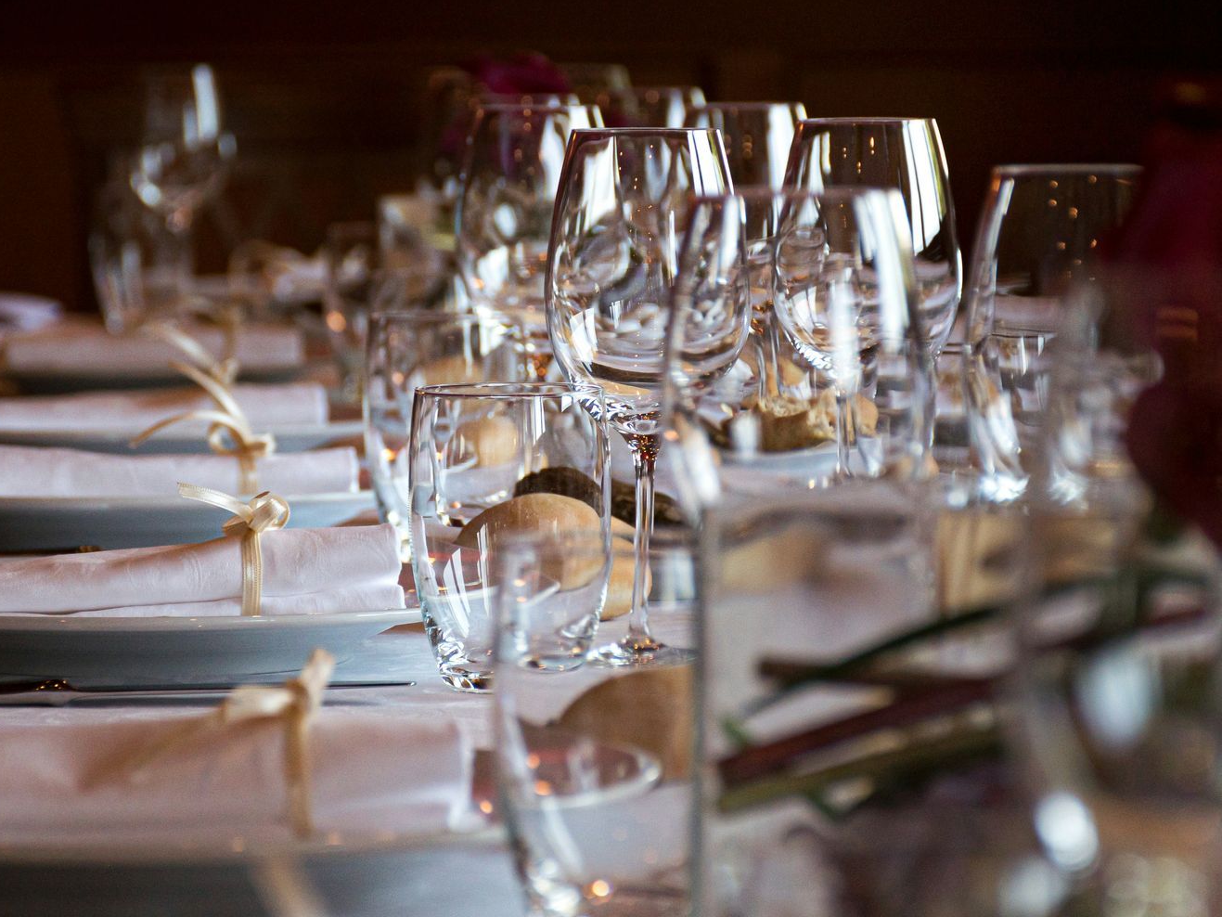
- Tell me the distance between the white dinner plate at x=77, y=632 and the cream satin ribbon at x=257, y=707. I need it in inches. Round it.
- It's about 8 inches.
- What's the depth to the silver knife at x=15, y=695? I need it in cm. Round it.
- I'd say 120 centimetres.
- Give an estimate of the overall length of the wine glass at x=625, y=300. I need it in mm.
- It measures roughly 228 millimetres.
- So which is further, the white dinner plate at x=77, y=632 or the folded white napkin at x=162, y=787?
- My answer is the white dinner plate.
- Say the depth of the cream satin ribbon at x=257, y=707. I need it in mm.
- Looks like 1019 millimetres.
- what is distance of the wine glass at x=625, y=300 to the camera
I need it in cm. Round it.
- Around 128 centimetres.
